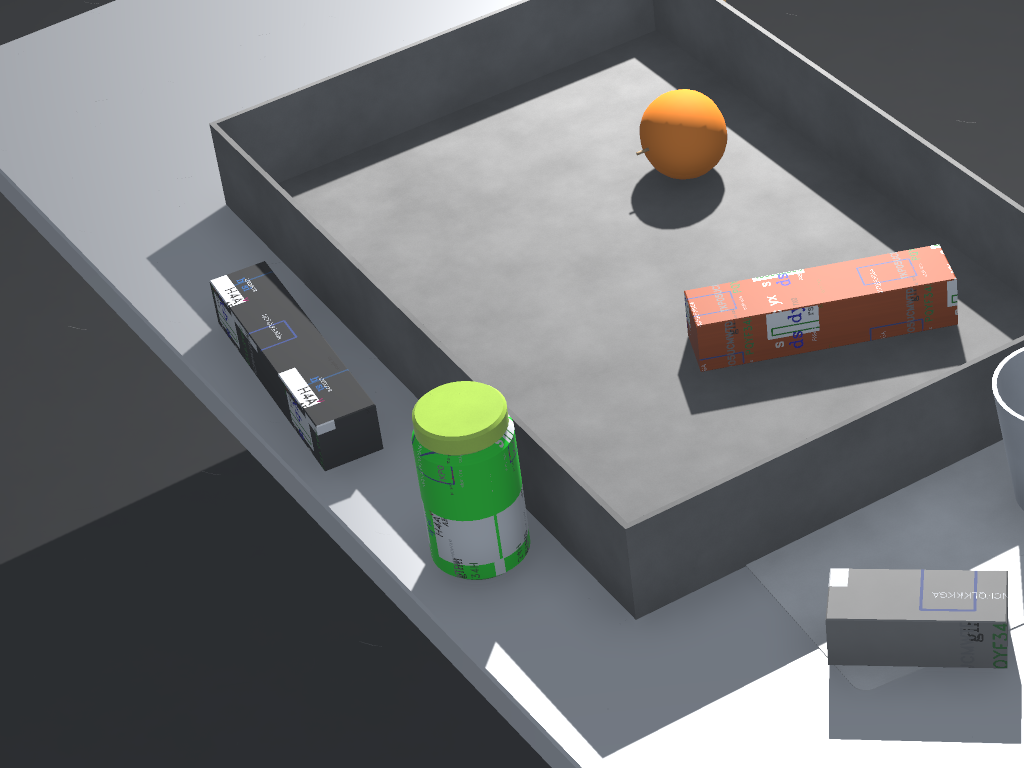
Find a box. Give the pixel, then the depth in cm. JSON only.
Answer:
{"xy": [821, 307], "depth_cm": 195.0}

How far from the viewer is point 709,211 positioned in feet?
6.96

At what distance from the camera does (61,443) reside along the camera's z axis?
118.71 inches

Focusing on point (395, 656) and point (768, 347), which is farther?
point (395, 656)

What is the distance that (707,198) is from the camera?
2.14 meters

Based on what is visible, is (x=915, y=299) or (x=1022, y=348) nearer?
(x=1022, y=348)

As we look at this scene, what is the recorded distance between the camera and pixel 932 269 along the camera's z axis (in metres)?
1.97

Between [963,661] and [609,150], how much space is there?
639mm

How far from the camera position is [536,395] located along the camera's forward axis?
196.8cm

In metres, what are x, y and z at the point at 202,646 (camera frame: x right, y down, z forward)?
(-0.298, 0.253, 2.734)

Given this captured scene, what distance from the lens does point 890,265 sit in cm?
197.4

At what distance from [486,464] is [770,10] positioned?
6.240 ft

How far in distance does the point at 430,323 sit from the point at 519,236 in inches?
4.71

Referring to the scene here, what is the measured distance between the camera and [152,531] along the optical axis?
2881mm

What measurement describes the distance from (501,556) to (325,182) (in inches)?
19.84

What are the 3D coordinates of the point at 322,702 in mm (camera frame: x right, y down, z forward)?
(-177, 298, 2652)

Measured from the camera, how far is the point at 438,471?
5.801ft

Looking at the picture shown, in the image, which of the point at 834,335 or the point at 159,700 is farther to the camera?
the point at 159,700
